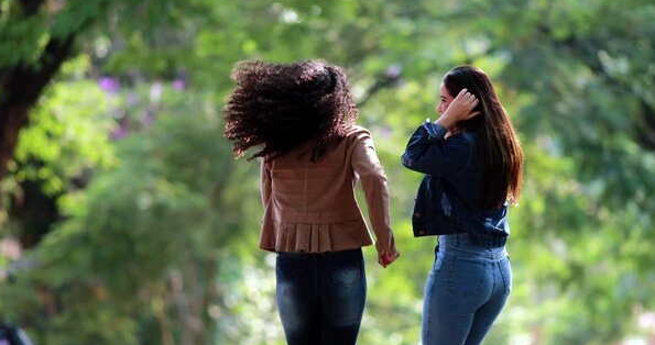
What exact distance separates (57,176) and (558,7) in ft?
35.7

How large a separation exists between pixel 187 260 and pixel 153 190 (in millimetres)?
3347

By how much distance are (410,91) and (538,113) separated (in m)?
7.03

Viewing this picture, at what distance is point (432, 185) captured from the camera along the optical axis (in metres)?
8.26

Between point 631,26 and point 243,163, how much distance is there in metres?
7.06

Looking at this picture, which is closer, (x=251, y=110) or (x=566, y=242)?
(x=251, y=110)

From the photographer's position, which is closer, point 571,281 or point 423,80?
point 423,80

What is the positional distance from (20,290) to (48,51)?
1114cm

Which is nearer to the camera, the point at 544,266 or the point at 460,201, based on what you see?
the point at 460,201

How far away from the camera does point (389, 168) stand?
27.5m

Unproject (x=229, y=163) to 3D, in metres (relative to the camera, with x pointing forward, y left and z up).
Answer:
(28.74, 1.04, 0.10)

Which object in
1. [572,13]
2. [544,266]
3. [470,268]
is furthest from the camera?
[544,266]

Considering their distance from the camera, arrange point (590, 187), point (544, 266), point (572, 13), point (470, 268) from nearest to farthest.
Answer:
point (470, 268)
point (572, 13)
point (590, 187)
point (544, 266)

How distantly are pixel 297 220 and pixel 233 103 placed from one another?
41 centimetres

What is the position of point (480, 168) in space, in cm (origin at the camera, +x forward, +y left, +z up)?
(809, -46, 1)

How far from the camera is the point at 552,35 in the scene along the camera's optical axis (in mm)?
21605

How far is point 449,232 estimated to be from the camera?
813 cm

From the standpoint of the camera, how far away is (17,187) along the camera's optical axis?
1013 inches

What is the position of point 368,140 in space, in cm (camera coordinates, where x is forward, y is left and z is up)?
(830, -13, 10)

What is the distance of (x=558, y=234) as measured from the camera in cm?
2686

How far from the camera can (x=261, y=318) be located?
36.8 metres

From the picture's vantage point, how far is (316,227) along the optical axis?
8282 mm

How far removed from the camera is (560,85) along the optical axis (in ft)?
72.2
